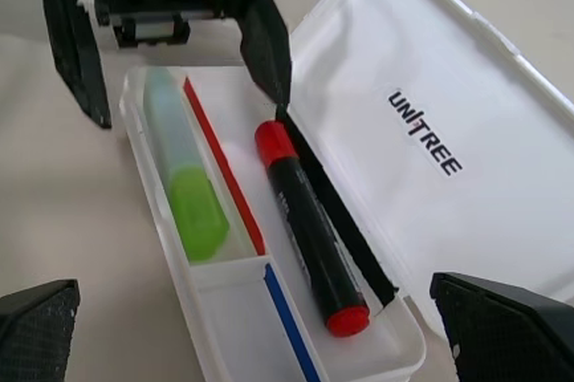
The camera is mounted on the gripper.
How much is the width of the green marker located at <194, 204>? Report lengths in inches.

Maybe 0.7 in.

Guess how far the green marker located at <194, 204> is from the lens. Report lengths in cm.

It's roughly 21.8 cm from the lens.

